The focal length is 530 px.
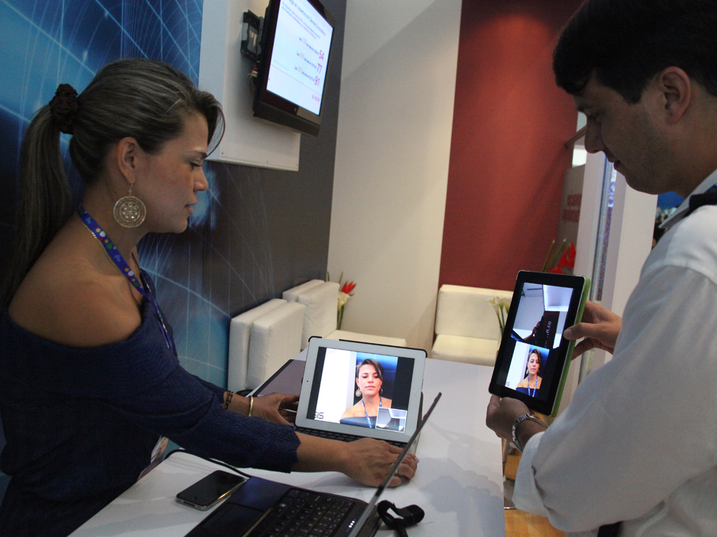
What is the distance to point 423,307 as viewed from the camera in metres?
4.57

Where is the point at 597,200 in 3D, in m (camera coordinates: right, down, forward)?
(1.33, -0.38, 2.93)

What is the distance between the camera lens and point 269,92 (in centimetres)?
235

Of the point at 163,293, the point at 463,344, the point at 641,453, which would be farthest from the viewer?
the point at 463,344

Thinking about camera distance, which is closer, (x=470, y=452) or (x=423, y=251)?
(x=470, y=452)

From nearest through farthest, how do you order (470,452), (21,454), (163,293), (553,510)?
(553,510) → (21,454) → (470,452) → (163,293)

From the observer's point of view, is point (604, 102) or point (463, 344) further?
point (463, 344)

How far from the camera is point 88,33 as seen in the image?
154 centimetres

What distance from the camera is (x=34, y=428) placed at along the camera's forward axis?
39.4 inches

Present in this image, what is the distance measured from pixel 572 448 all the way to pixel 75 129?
1115mm

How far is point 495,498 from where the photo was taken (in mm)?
1143

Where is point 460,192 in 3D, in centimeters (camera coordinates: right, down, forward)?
(85, -63, 441)

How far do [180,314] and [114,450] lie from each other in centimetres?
121

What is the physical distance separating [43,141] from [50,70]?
0.46 meters

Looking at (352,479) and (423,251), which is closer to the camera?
(352,479)

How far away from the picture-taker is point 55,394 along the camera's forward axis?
999 mm

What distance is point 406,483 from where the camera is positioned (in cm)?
116

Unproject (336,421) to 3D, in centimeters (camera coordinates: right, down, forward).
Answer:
(-5, 38, 131)

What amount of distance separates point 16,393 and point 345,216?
3659mm

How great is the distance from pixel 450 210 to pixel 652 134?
3690 millimetres

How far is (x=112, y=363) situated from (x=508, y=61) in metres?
4.17

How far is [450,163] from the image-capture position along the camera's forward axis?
4.40 m

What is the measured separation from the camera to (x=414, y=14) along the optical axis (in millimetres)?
4334
